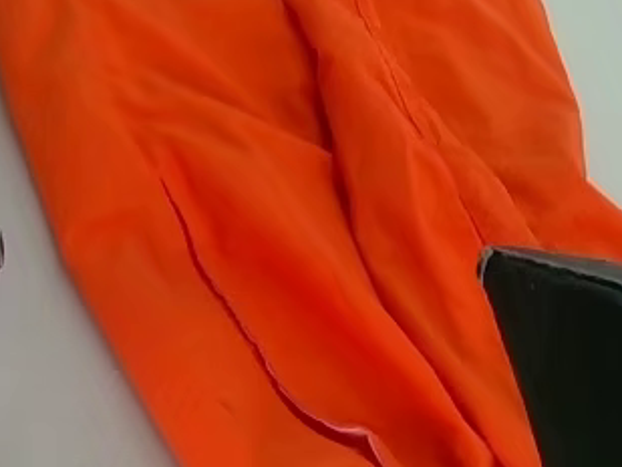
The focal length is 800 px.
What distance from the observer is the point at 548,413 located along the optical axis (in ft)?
0.300

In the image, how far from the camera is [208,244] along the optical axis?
0.834ft

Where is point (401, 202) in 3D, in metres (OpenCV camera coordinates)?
(0.031, -0.011, 0.288)

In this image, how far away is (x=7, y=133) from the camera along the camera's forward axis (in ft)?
0.805

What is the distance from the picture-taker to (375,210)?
28.9cm

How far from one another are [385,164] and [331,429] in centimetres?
10.1

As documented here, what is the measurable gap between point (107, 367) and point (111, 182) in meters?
0.059

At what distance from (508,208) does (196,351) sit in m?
0.138

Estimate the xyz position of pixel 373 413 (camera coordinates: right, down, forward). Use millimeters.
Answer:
(18, 55, 249)

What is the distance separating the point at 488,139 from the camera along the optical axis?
34.6 cm

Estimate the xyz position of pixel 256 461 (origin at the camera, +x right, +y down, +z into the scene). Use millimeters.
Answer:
(-15, 62, 216)

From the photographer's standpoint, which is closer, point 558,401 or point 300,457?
point 558,401

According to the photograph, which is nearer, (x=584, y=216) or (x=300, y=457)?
(x=300, y=457)

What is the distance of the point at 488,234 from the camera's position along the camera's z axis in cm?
30.0

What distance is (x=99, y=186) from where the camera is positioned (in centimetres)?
24.2

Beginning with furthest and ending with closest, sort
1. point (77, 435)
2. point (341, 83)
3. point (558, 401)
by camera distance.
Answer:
point (341, 83), point (77, 435), point (558, 401)

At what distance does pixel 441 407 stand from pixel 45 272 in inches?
5.02

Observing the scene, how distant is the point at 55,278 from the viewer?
229 mm

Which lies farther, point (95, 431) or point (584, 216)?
point (584, 216)

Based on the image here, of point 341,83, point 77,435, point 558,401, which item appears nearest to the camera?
point 558,401

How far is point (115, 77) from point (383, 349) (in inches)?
5.02

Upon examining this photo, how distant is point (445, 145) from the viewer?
0.308m

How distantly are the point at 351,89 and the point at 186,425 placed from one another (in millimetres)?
150
